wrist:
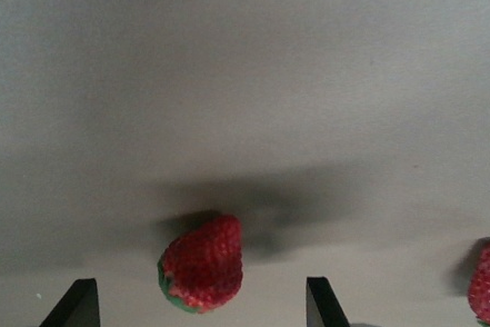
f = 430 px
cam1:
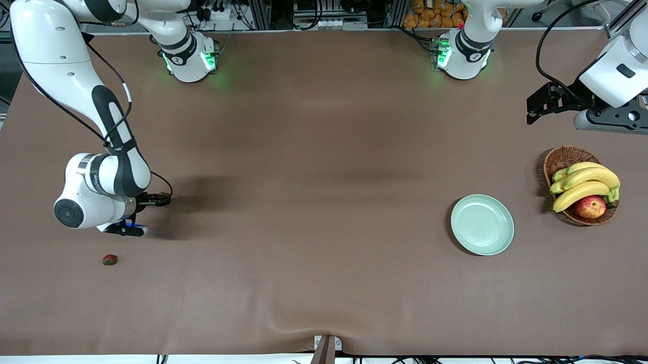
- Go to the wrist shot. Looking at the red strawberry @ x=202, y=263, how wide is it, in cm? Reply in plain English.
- Width-wise, the red strawberry @ x=202, y=263 comes in at 3.3 centimeters.
